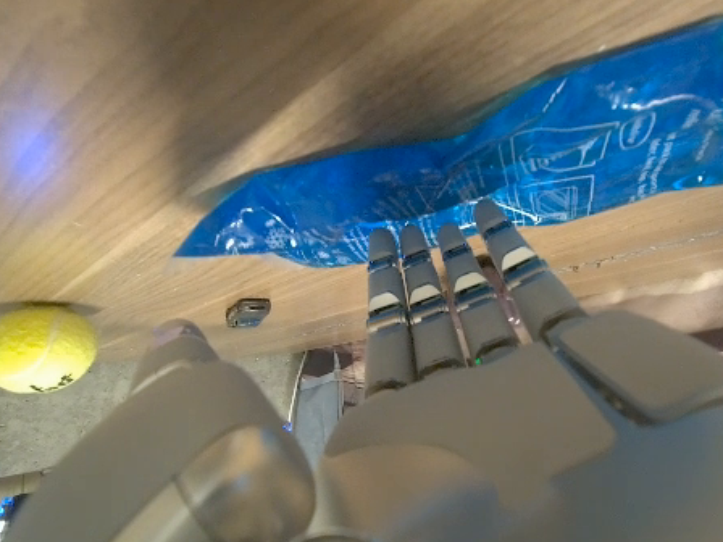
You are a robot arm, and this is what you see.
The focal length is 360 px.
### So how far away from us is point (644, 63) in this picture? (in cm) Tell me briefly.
Looks like 10.0 cm.

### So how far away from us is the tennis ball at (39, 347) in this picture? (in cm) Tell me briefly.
Looks like 31.1 cm.

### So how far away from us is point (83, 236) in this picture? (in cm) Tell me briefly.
Looks like 21.1 cm.

